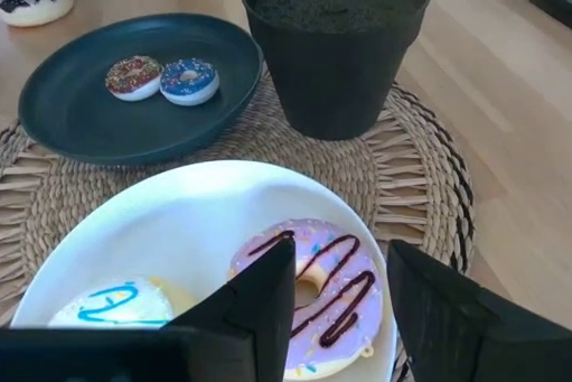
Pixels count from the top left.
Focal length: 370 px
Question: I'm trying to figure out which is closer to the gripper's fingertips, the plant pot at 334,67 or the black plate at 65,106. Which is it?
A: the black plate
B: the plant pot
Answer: B

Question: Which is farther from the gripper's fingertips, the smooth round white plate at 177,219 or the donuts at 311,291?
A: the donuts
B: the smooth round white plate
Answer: B

